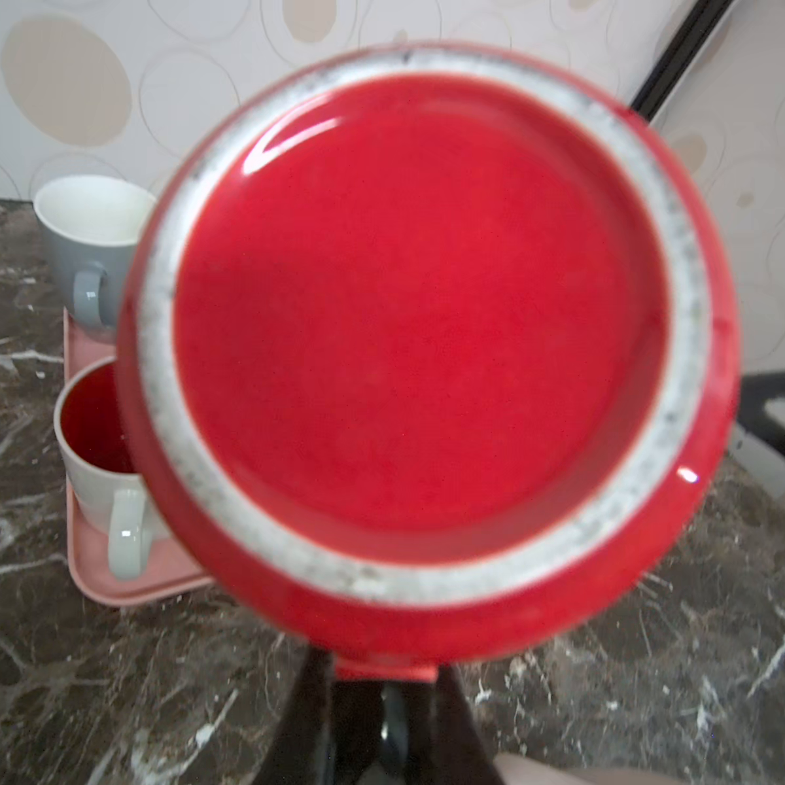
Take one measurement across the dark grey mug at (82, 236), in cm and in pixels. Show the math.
Physical span ≈ 9.2 cm
Opposite edges: (63, 299), (102, 176)
Span in the image = √((102 − 63)² + (299 − 176)²) = 129 px
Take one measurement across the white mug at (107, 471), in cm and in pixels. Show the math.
Physical span ≈ 11.1 cm
Opposite edges: (76, 373), (141, 574)
Span in the image = √((141 − 76)² + (574 − 373)²) = 211 px
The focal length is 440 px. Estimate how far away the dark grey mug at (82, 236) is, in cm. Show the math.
Depth = focal length × physical span / span in the image = 440 × 9.2 / 129 = 31.4 cm
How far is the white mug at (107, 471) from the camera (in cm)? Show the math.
Depth = focal length × physical span / span in the image = 440 × 11.1 / 211 = 23.1 cm
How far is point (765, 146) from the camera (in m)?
0.576
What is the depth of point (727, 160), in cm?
61.4
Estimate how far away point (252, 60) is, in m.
0.470
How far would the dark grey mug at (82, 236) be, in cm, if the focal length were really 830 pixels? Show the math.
Depth = focal length × physical span / span in the image = 830 × 9.2 / 129 = 59.2 cm
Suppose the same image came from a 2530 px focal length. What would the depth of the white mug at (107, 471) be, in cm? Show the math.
Depth = focal length × physical span / span in the image = 2530 × 11.1 / 211 = 133.1 cm
